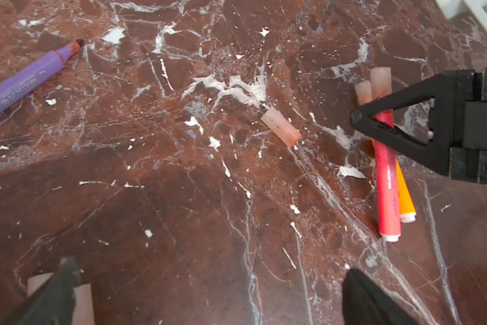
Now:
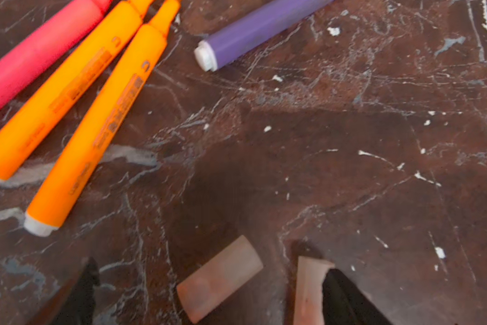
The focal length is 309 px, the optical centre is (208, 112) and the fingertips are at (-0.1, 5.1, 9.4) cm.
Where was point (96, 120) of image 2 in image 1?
out of view
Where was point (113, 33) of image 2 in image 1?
out of view
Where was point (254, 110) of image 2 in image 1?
out of view
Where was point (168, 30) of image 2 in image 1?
out of view
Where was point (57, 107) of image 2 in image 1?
out of view
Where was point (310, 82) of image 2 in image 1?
[34, 143]
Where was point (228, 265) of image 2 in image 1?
out of view
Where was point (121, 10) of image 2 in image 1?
out of view
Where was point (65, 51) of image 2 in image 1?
out of view
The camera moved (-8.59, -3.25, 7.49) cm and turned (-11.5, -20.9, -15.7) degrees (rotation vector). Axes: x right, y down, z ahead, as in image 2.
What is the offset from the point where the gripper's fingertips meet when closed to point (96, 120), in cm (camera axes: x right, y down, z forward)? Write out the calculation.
Match in image 1: out of view, so can't triangulate
Depth by eye ≈ 13.6 cm
Right of the camera = (x - centre x) * depth / focal length = (96 - 208) * 13.6 / 309 = -4.9 cm
Down from the camera = (y - centre y) * depth / focal length = (120 - 112) * 13.6 / 309 = 0.4 cm
Offset = (right, down, depth) - fingertips = (-4.9, 0.4, 13.6) - (-0.1, 5.1, 9.4) = (-4.8, -4.7, 4.2) cm
Would the fingertips close on that exact spot? no
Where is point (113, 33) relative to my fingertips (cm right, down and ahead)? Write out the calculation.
Match in image 1: out of view, so can't triangulate
Depth by eye ≈ 14.6 cm
Right of the camera ≈ -4.5 cm
Down from the camera ≈ -3.5 cm
Offset = (right, down, depth) - fingertips = (-4.5, -3.5, 14.6) - (-0.1, 5.1, 9.4) = (-4.4, -8.6, 5.2) cm
Would the fingertips close on that exact spot? no
